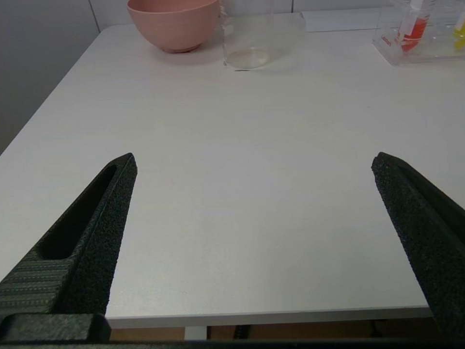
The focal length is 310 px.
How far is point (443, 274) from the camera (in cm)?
8.0
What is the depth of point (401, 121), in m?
0.347
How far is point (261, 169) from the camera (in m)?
0.308
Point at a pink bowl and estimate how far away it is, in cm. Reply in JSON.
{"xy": [175, 23], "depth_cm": 45.3}
